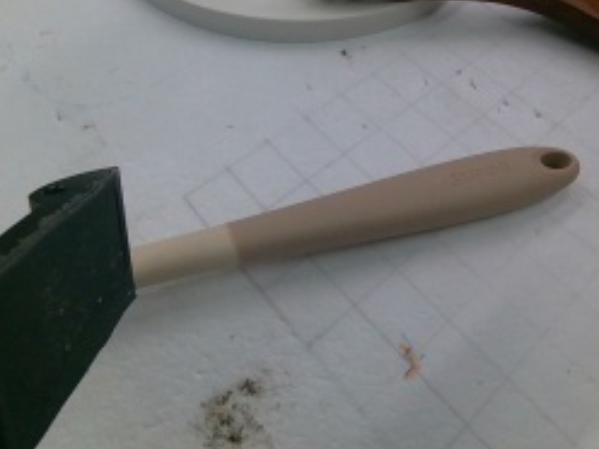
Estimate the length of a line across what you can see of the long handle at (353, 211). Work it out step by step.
True span ≈ 1.8 cm
Edges: (349, 190), (361, 242)
Apparent span = √((361 - 349)² + (242 - 190)²) = 53 px
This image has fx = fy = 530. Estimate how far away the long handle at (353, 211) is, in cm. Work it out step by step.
Distance = focal length · true span / apparent span = 530 · 1.8 / 53 = 18.0 cm
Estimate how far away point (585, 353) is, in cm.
16.5
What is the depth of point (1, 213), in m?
0.187
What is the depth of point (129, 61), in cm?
23.3
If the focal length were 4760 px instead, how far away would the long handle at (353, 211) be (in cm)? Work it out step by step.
Distance = focal length · true span / apparent span = 4760 · 1.8 / 53 = 161.7 cm
